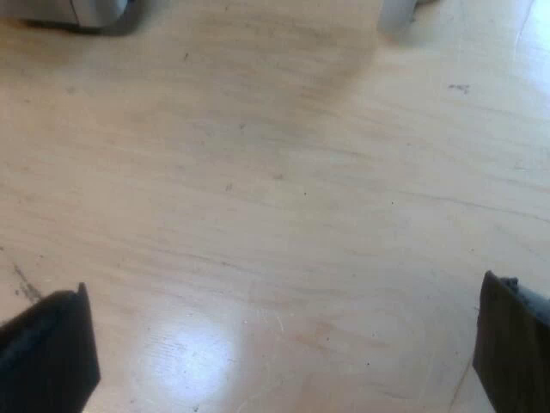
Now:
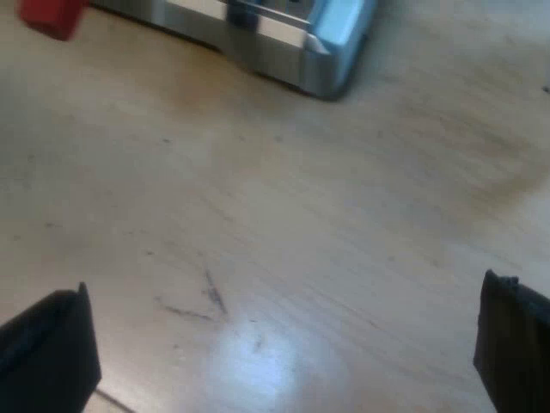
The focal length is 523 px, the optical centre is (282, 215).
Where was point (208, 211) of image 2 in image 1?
[4, 194]
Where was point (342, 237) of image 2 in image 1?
[171, 179]
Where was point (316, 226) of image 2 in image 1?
[138, 176]
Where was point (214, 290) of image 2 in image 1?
[29, 286]
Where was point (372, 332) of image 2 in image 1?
[229, 274]
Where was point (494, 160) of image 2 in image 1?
[313, 54]
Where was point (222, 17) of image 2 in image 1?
out of view
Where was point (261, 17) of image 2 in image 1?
out of view
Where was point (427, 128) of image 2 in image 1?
[235, 38]
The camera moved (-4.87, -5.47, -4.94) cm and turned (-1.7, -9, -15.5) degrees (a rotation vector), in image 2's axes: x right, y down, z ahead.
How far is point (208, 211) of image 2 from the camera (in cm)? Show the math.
Match in image 1: (4, 194)
Lens distortion: small
With the camera's turn undone = (4, 194) rotated by (1.7, 9, 15.5) degrees = (117, 122)
Parallax in x = 117 - 208 = -91 px
Pixels from centre = 117 - 282 = -165 px
Depth = (focal length × move right - pixels from centre × move ahead) / parallax = (523 × (-4.87) - (-165) × (-4.94)) / (-91) = (-2547.01 - 815.1) / (-91) = -3362.11 / (-91) = 36.9 cm
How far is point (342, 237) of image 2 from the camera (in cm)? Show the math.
Match in image 1: (171, 179)
Lens distortion: small
With the camera's turn undone = (171, 179) rotated by (1.7, 9, 15.5) degrees = (269, 147)
Parallax in y = 147 - 237 = -90 px
Pixels from centre = 147 - 215 = -68 px
Depth = (focal length × move down - pixels from centre × move ahead) / parallax = (523 × (-5.47) - (-68) × (-4.94)) / (-90) = (-2860.81 - 335.92) / (-90) = -3196.73 / (-90) = 35.5 cm
